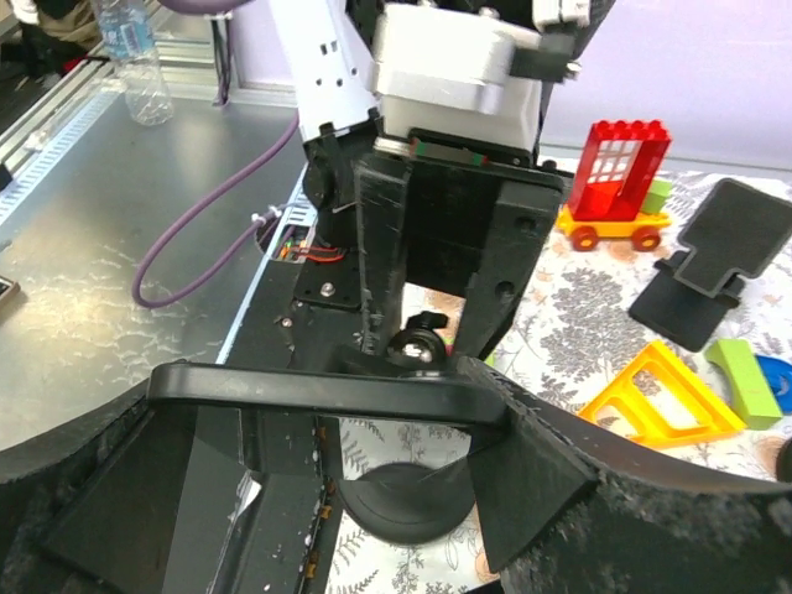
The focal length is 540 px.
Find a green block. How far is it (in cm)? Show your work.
Position in the image: (728, 353)
Edges: (721, 339), (768, 428)
Apparent size = sqrt((768 - 721)^2 + (428 - 339)^2) = 101 px
Physical size ≈ 7.9 cm
Distance = focal length * physical size / apparent size = 540 * 7.9 / 101 = 42.2 cm
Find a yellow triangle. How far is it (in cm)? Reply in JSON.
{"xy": [720, 421], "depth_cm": 43.3}
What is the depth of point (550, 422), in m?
0.10
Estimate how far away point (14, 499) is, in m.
0.06
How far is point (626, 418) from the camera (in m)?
0.45
